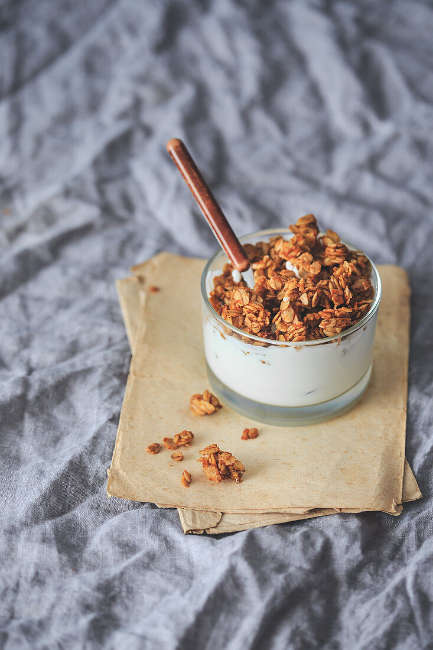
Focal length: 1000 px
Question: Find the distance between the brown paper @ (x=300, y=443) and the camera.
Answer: 548 mm.

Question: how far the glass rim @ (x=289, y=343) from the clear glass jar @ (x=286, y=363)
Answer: 15 mm.

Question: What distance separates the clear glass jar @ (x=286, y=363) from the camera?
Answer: 524 mm.

